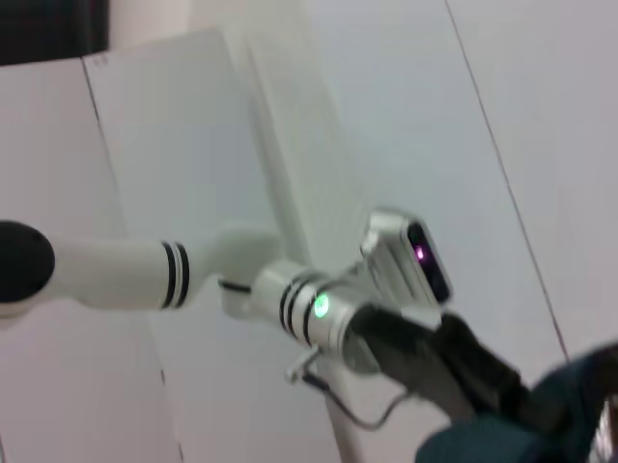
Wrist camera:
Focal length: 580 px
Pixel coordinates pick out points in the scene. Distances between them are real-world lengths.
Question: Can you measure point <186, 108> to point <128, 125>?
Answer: It's about 13.8 cm.

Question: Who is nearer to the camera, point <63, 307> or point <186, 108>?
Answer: I'd say point <63, 307>.

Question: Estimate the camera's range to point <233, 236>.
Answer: 48.6 cm from the camera.

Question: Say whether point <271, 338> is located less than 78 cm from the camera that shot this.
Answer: no

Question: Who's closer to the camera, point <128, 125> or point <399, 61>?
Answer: Going with point <399, 61>.

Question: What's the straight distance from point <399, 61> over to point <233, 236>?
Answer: Around 47.3 cm, point to point.

